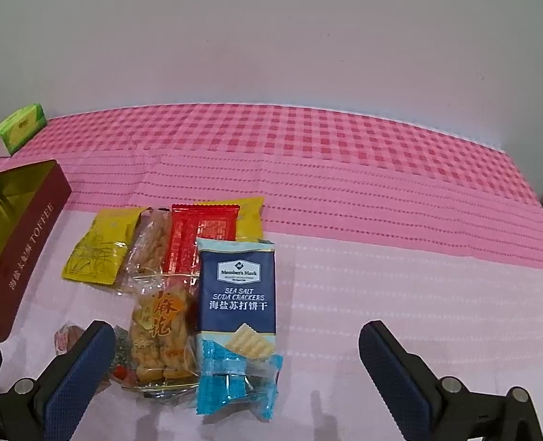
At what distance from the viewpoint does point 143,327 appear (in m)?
0.161

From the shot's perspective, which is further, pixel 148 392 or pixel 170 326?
pixel 170 326

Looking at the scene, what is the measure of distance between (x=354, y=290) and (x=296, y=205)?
0.113 metres

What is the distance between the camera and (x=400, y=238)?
280 millimetres

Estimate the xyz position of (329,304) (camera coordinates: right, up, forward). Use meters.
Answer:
(0.048, -0.067, 0.227)

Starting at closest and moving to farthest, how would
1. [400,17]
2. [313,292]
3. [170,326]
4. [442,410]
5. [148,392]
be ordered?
1. [442,410]
2. [148,392]
3. [170,326]
4. [313,292]
5. [400,17]

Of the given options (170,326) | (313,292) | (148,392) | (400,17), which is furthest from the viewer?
(400,17)

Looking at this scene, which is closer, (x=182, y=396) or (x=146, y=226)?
(x=182, y=396)

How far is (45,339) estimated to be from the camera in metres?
0.184

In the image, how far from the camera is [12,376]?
0.150 m

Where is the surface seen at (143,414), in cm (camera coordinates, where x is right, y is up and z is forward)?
(-8.6, -13.5, 15.5)

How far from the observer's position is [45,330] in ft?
0.622

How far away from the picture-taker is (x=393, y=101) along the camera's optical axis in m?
0.455

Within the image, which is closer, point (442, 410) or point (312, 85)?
point (442, 410)

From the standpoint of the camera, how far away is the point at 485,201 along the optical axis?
0.330 meters

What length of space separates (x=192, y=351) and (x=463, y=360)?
218 millimetres

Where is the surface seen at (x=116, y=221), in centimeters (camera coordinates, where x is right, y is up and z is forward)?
(-15.0, 0.1, 25.6)

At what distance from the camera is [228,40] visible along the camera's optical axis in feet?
1.377

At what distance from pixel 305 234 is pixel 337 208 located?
0.054 metres

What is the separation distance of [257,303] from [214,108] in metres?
0.398

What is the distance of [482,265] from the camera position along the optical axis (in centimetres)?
25.6

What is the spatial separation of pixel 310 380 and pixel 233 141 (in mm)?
320

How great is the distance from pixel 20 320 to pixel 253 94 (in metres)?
0.484
